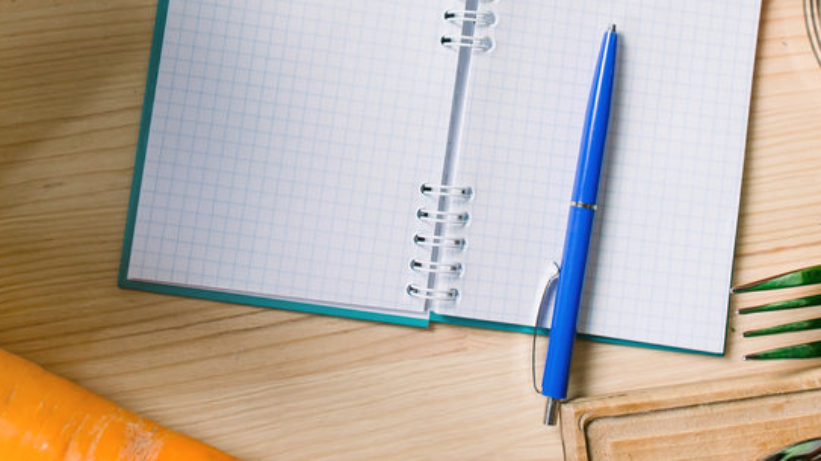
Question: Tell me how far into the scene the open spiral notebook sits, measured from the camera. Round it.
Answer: roughly 49 cm

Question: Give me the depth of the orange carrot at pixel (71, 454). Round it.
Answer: roughly 47 cm

